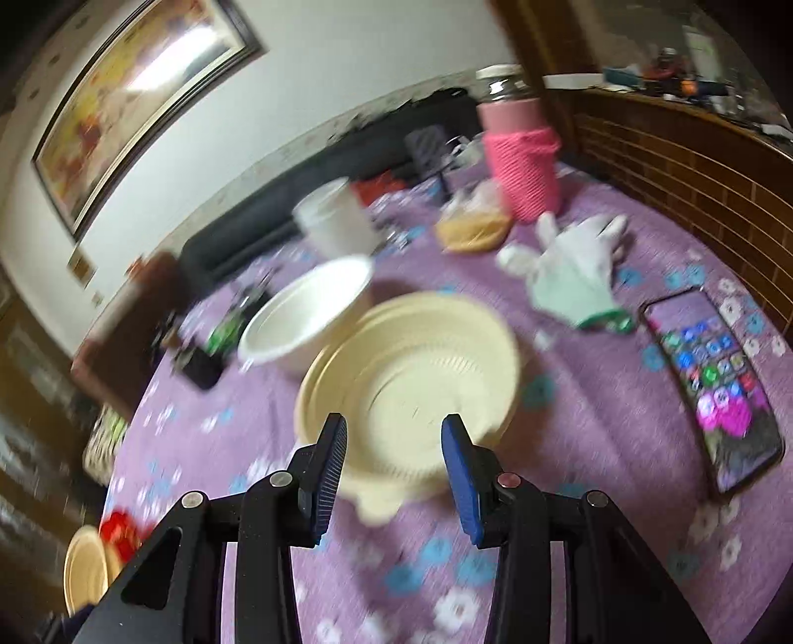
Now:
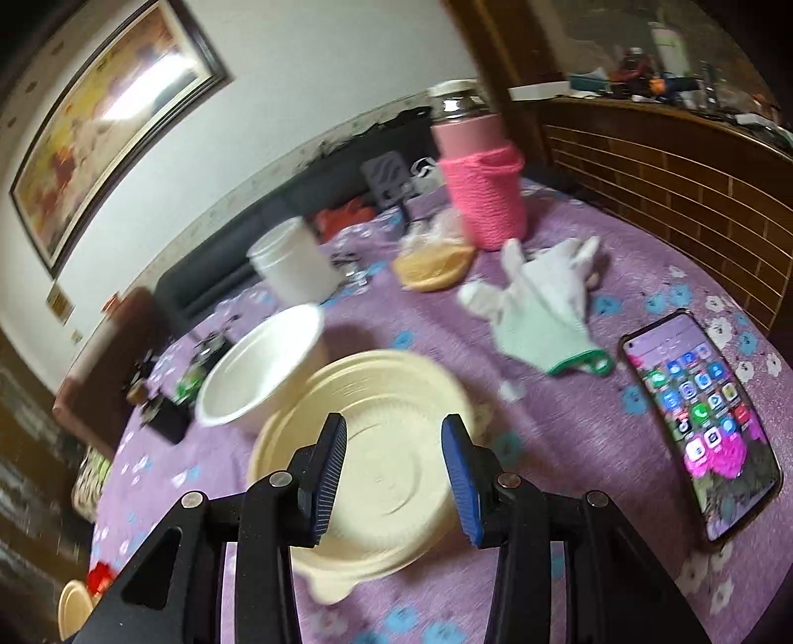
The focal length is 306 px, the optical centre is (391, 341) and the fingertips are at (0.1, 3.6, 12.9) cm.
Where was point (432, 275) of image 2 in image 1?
[472, 240]
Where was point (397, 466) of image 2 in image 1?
[437, 403]
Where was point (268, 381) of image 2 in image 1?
[315, 322]
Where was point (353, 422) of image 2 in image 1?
[396, 363]
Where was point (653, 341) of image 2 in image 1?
[670, 310]
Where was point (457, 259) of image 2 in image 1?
[495, 227]
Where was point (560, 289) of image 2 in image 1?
[590, 257]
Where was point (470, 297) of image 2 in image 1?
[508, 259]
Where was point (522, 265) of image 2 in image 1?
[556, 236]
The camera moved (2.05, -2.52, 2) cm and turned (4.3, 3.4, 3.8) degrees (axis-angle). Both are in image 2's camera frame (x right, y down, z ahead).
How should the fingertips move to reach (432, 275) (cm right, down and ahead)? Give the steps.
Same point in image 1: (472, 240)
Lens distortion: too large to triangulate
Depth ≈ 30.2 cm
Right of the camera ≈ 4.2 cm
Down from the camera ≈ -6.7 cm
From the fingertips = (right, down, depth) - fingertips = (4.2, -6.7, 30.2) - (0.1, 3.6, 12.9) = (4.1, -10.3, 17.3) cm
Is that point where the fingertips would close? no
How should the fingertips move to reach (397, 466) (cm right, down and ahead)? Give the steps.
Same point in image 1: (437, 403)
Lens distortion: too large to triangulate
Depth ≈ 19.2 cm
Right of the camera ≈ 0.4 cm
Down from the camera ≈ 8.3 cm
From the fingertips = (right, down, depth) - fingertips = (0.4, 8.3, 19.2) - (0.1, 3.6, 12.9) = (0.3, 4.7, 6.3) cm
Is that point where the fingertips would close? no
